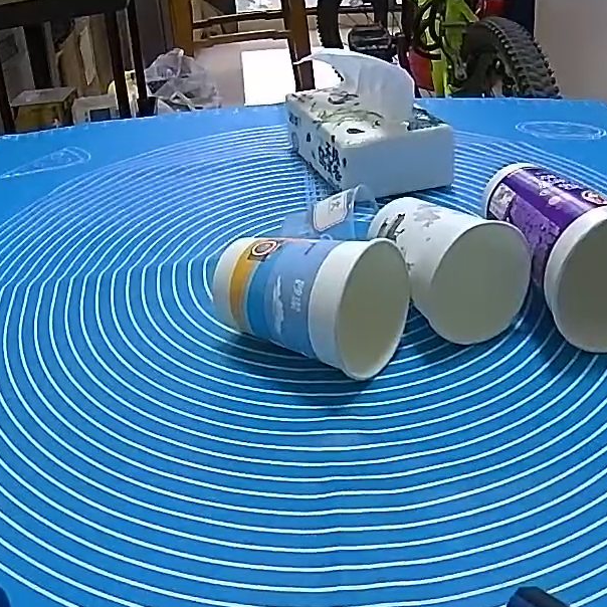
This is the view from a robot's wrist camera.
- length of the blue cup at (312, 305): 10.1 cm
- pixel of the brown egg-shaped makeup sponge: Not in frame
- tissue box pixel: (372, 144)
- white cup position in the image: (452, 269)
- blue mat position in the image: (161, 521)
